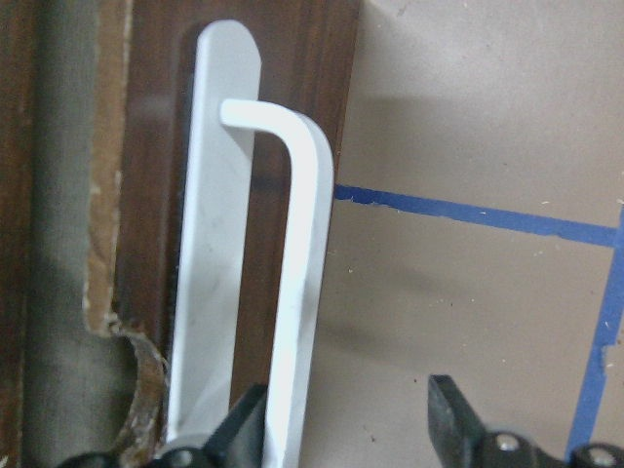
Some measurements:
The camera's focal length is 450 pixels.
(1) Would you say point (6, 39) is behind point (228, 391), depth-wise, from the camera's view? Answer yes or no.
Solution: No
(2) How far is point (166, 125) from where the picture was taken, in mm?
Solution: 118 mm
(3) Tell me the distance from the viewpoint to point (526, 137). Report lengths in mm.
Solution: 240 mm
(4) From this vantage point, how far off is point (589, 131), in mm?
Solution: 227 mm
